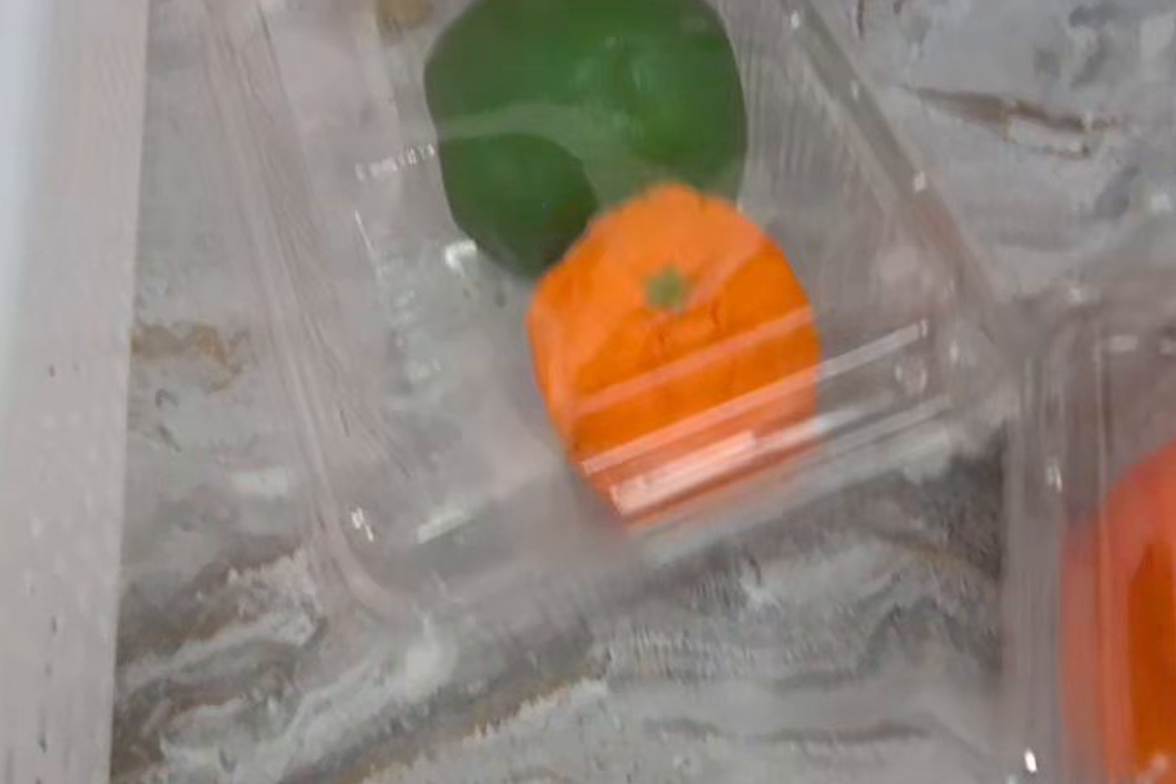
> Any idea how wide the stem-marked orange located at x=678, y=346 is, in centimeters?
That'd be about 5.6 cm.
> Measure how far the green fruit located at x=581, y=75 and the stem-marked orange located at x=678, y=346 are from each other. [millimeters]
About 63 mm.
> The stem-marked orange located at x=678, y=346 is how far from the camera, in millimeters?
It's about 222 mm away.
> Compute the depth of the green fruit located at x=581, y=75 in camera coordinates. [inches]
9.5 in.
